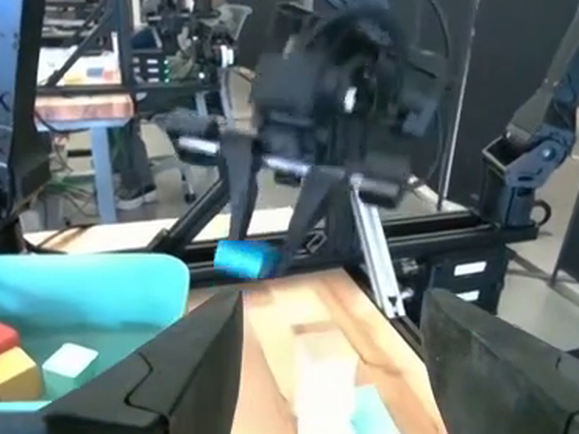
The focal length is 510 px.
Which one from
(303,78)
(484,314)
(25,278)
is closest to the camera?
(484,314)

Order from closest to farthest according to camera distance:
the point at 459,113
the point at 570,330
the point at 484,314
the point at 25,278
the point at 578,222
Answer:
the point at 484,314, the point at 25,278, the point at 570,330, the point at 578,222, the point at 459,113

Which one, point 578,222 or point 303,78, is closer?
point 303,78

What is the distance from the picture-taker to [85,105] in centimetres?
140.2

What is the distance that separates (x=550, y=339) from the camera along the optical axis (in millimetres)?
1923

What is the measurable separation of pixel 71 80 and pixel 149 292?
1359 millimetres

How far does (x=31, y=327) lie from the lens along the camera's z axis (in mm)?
445

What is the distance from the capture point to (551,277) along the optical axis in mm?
2369

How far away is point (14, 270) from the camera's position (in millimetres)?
429

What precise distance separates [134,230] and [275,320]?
0.262 metres

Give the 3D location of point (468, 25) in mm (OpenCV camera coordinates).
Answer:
(949, -1010, 2675)

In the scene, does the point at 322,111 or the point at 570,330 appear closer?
the point at 322,111

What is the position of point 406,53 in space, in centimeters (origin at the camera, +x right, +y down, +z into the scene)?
(8.9, -12.4, 38.5)

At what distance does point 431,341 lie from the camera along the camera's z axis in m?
0.099

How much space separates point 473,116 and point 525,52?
0.500 metres

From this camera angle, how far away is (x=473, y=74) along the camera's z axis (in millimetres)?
2825

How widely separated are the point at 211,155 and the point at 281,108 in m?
0.084

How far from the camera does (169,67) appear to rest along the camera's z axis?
5.656 ft

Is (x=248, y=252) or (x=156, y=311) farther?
(x=156, y=311)

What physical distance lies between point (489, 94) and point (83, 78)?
6.813 ft

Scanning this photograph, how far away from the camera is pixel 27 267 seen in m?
0.430

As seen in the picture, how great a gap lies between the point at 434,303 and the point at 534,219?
67.9 cm

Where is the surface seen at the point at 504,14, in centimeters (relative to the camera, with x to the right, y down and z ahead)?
(107.8, -101.1, 252.7)
